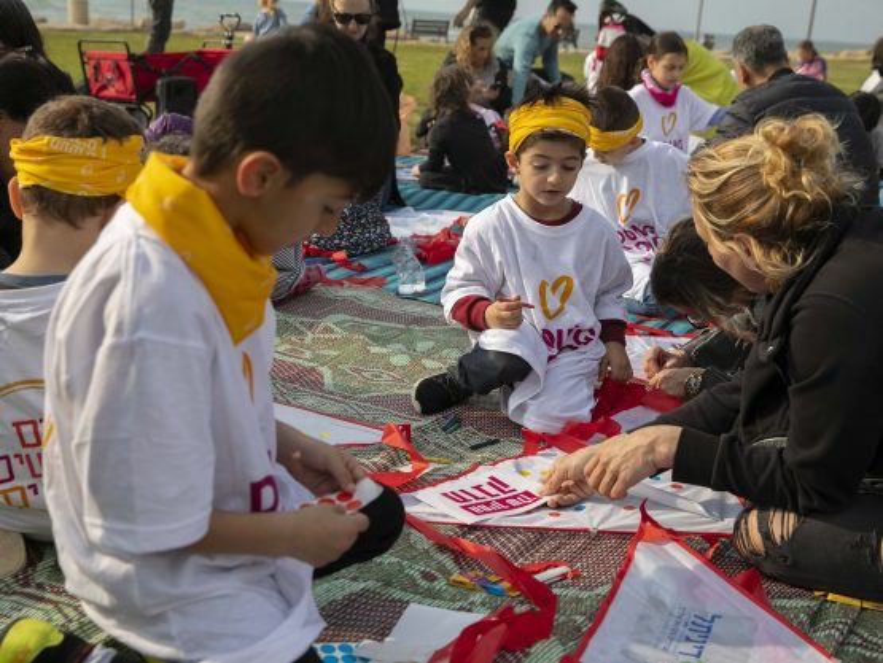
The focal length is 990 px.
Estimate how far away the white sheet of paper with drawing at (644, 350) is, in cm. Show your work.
Endpoints: (626, 340), (689, 340)
True span ≈ 26.9 cm
Apparent span = 689 − 626 = 63 px
Depth = focal length × true span ÷ apparent span = 990 × 26.9 ÷ 63 = 422.7 cm
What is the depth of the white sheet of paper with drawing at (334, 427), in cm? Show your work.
Endpoints: (274, 414), (380, 442)
True span ≈ 35.5 cm
Apparent span = √((380 − 274)² + (442 − 414)²) = 110 px
Depth = focal length × true span ÷ apparent span = 990 × 35.5 ÷ 110 = 319.5 cm
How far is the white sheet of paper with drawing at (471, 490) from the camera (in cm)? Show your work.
Endpoints: (427, 505), (537, 483)
True span ≈ 31.3 cm
Apparent span = √((537 − 427)² + (505 − 483)²) = 112 px
Depth = focal length × true span ÷ apparent span = 990 × 31.3 ÷ 112 = 276.7 cm
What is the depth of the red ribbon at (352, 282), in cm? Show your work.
Endpoints: (320, 282), (385, 281)
True span ≈ 32.6 cm
Apparent span = √((385 − 320)² + (282 − 281)²) = 65 px
Depth = focal length × true span ÷ apparent span = 990 × 32.6 ÷ 65 = 496.5 cm
